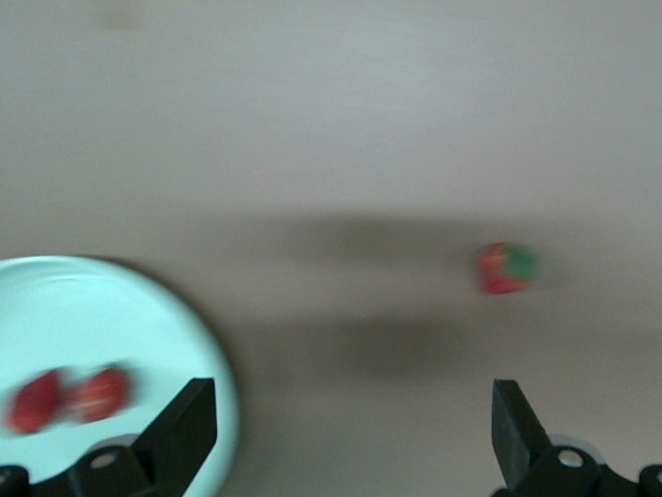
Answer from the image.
**Question:** up or down, end-effector frame, gripper line to the strawberry at (36, 403), how far
(A) up 0.06 metres
(B) down 0.06 metres
**Answer:** B

**Question:** Along the gripper's forward direction, how far do the fingertips have left to the pale mint-green plate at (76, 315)?
(A) 0.13 metres
(B) 0.08 metres
**Answer:** A

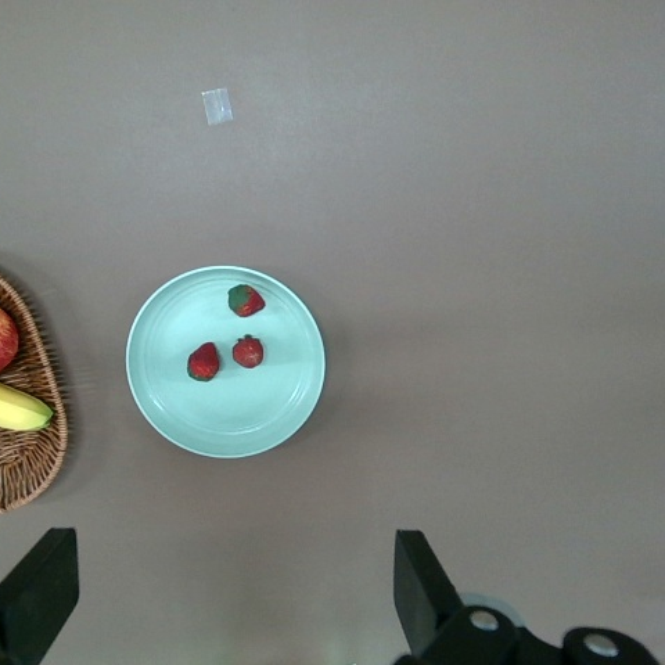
**Question:** up or down, end-effector frame, gripper line to the strawberry at (204, 359), how far
(in m) Roughly is fine.
**Answer:** up 0.01 metres

**Question:** Along the gripper's forward direction, how far do the fingertips have left to the pale mint-green plate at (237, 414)?
(A) 0.40 metres
(B) 0.19 metres
**Answer:** A

